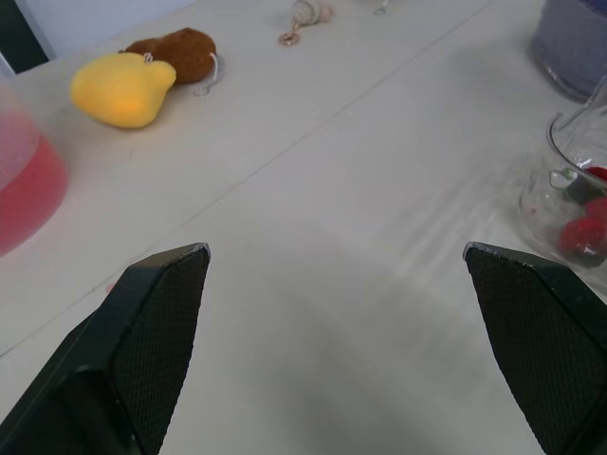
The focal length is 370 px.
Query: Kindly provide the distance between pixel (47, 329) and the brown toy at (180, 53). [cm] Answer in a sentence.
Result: The actual distance between pixel (47, 329) and the brown toy at (180, 53) is close to 31.3 centimeters.
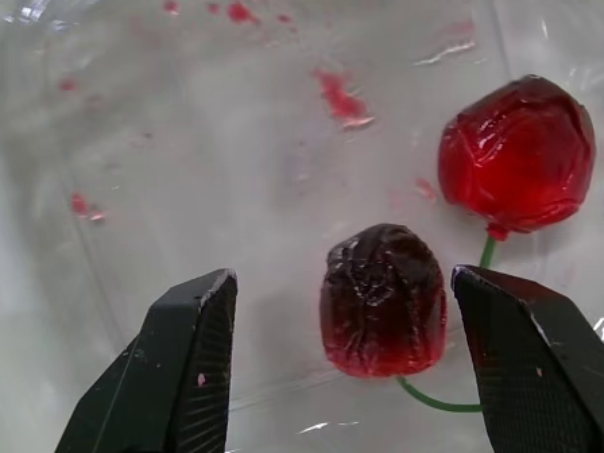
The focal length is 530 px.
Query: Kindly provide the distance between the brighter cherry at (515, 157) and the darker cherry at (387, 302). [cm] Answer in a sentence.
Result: The actual distance between the brighter cherry at (515, 157) and the darker cherry at (387, 302) is close to 3.7 centimeters.
